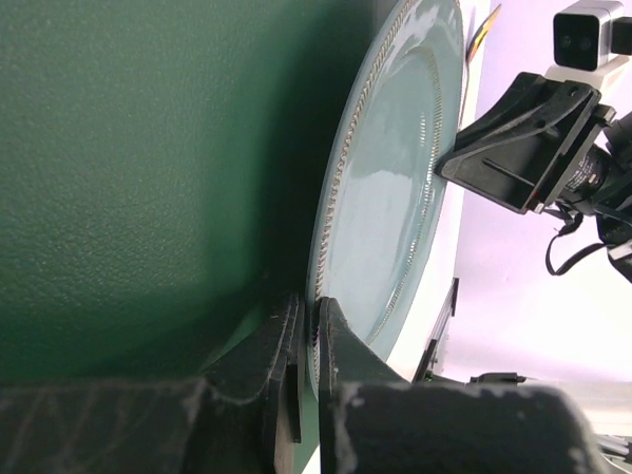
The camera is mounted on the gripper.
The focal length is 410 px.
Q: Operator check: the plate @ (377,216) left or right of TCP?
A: right
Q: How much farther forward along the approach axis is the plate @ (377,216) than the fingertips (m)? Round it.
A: 0.09 m
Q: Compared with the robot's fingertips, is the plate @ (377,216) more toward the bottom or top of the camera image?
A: top
